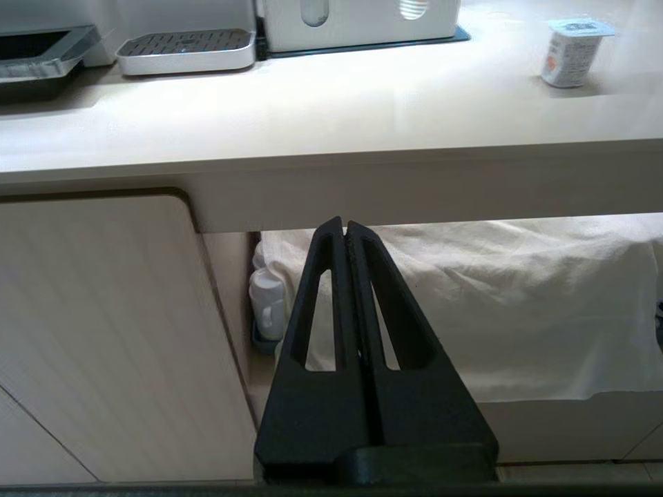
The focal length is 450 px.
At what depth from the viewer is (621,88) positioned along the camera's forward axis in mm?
543

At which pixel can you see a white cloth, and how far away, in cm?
[484,303], 78.5 cm

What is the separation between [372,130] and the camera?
483 millimetres

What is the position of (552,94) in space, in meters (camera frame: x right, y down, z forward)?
(0.255, -0.179, 0.536)

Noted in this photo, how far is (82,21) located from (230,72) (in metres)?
0.21

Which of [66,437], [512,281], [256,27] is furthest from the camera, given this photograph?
[66,437]

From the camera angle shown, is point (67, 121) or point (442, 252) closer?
point (67, 121)

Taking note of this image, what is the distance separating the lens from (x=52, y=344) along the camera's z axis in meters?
0.64

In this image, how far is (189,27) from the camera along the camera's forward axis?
25.79 inches

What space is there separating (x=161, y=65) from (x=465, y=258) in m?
0.57

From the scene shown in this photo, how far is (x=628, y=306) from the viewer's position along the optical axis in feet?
2.54

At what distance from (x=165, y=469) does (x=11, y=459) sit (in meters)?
0.33

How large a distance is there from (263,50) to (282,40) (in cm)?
3.1

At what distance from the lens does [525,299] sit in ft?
2.55

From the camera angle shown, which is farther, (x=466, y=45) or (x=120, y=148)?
(x=466, y=45)

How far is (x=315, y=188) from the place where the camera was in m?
0.48

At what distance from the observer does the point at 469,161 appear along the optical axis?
1.523ft

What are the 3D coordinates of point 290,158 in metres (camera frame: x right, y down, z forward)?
(-0.042, -0.091, 0.451)
